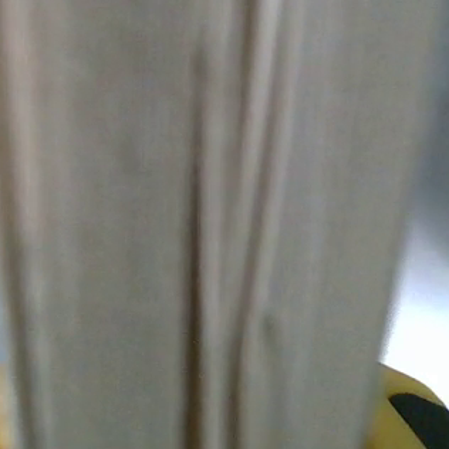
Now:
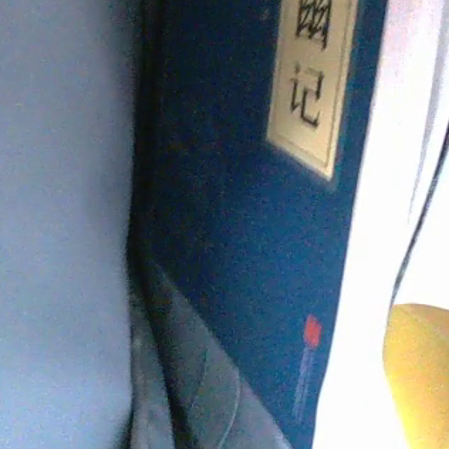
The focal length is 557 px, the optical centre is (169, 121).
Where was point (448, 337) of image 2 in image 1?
on the gripper
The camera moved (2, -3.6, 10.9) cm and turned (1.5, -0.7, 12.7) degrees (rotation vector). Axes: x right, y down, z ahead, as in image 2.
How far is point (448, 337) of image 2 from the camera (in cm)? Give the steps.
In image 1: it moves with the camera, so can't triangulate
Depth ≈ 7.6 cm
